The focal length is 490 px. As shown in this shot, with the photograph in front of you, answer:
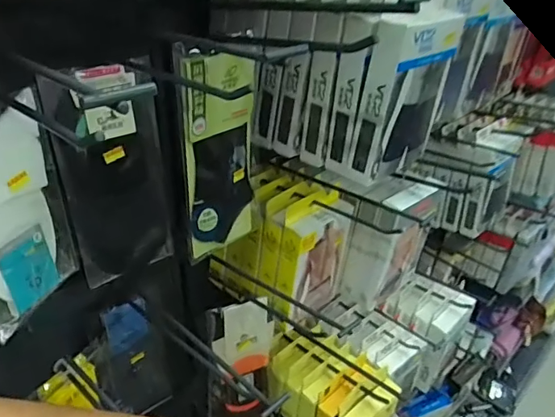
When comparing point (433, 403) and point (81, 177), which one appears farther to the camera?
point (433, 403)

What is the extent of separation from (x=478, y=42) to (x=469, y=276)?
2.407 ft

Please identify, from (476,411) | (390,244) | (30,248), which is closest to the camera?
(30,248)

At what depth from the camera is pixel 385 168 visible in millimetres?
578

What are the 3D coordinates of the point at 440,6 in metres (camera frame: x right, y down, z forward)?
(0.176, -0.218, 0.541)

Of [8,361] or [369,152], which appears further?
[8,361]

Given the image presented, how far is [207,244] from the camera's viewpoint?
1.961ft

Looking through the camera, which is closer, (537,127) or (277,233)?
(277,233)

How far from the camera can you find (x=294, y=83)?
1.909ft

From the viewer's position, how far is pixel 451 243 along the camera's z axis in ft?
4.035

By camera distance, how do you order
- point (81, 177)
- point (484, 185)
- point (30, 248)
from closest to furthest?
1. point (30, 248)
2. point (81, 177)
3. point (484, 185)

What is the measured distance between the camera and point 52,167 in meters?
0.460

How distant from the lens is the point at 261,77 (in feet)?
2.020

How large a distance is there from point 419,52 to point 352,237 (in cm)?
37.0

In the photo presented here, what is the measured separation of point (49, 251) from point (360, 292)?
0.523 meters

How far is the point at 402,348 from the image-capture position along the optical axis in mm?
929

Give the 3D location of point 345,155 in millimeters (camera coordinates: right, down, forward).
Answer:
(79, -61, 574)

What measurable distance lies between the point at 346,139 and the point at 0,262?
37.1 centimetres

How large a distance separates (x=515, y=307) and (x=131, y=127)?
1355 mm

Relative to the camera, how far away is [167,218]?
1.991ft

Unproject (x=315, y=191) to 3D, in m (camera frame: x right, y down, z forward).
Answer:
(0.057, -0.025, 0.740)

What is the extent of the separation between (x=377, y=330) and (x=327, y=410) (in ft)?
0.773

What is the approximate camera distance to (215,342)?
694mm
